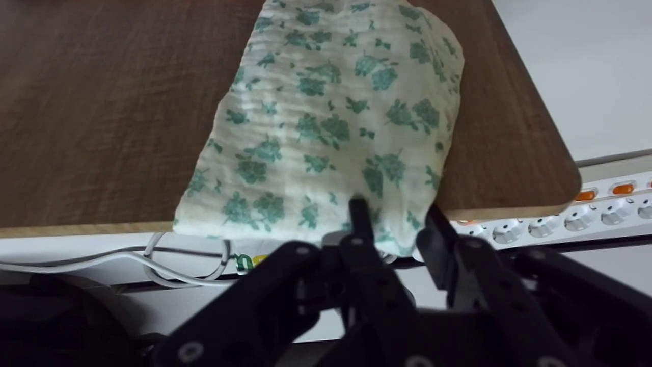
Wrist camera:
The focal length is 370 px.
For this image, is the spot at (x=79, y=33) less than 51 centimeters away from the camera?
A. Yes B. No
A. Yes
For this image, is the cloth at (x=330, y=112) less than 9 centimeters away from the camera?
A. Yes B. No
B. No
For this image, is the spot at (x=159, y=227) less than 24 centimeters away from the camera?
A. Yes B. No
A. Yes
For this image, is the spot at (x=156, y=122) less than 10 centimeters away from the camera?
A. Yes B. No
B. No
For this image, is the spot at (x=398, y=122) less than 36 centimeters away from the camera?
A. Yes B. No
A. Yes
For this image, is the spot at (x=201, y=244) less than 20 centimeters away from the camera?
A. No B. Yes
A. No
